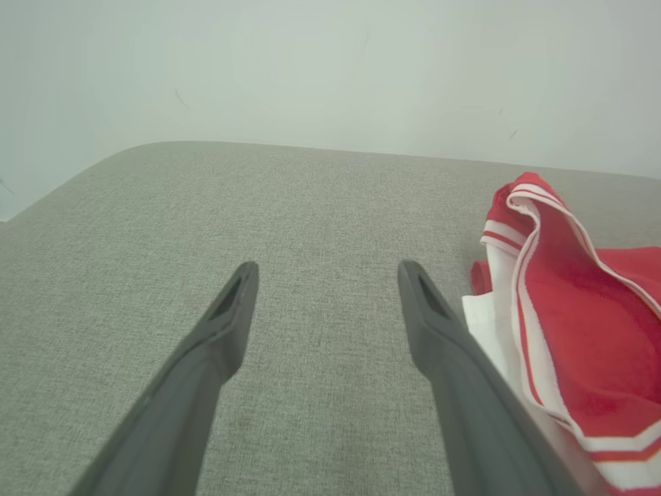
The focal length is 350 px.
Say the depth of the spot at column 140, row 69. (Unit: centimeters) Looks like 58.9 centimeters.
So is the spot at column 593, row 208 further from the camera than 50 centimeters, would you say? No.
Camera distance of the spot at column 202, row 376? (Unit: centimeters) Around 7.0 centimeters.
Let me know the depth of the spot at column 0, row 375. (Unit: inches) Somewhere near 7.1 inches.
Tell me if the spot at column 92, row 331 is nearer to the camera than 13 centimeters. No.
